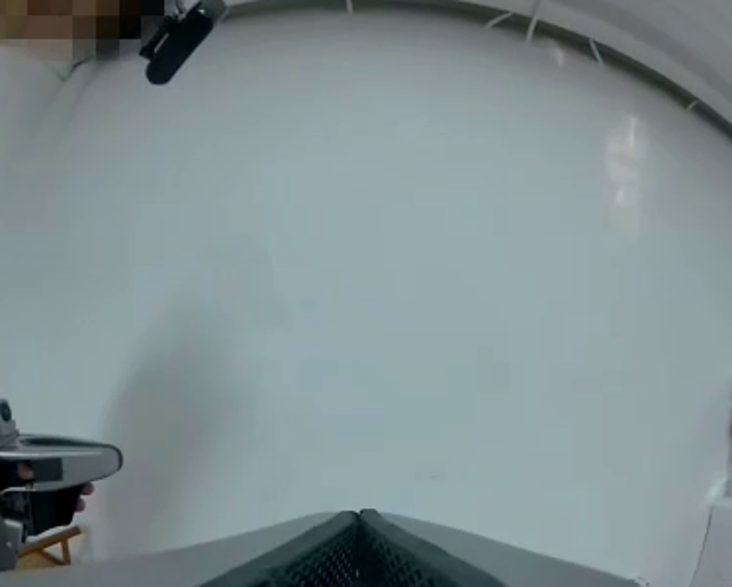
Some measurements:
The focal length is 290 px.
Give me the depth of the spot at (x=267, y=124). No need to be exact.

944 mm.

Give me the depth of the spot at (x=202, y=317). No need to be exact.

721 mm.

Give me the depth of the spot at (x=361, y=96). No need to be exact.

979 mm.

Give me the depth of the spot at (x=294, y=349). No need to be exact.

692 mm.

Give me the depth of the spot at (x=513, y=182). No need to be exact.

860 mm.

